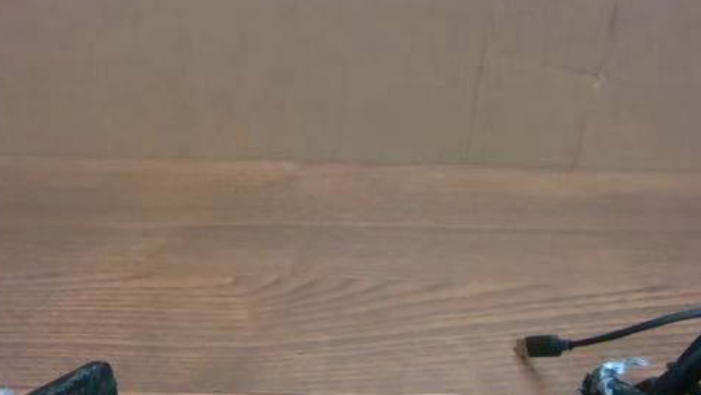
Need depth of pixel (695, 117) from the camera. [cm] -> 58.8 cm
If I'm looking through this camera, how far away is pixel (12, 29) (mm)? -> 536 mm
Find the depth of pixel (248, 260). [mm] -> 419 mm
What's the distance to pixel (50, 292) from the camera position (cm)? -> 37.4 cm
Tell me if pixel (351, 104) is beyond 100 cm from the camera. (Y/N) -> N
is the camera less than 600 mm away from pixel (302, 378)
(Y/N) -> Y
